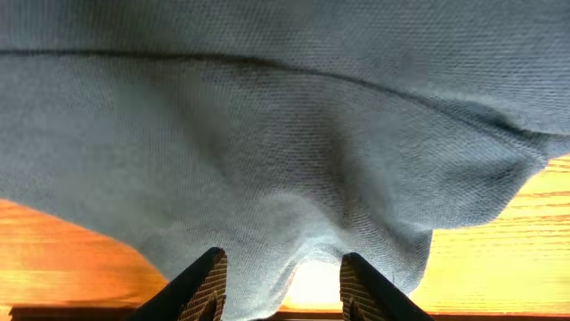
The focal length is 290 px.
(1) Fingertips to the shirt near <266, 134>: how far, in millimetres?
Solution: 47
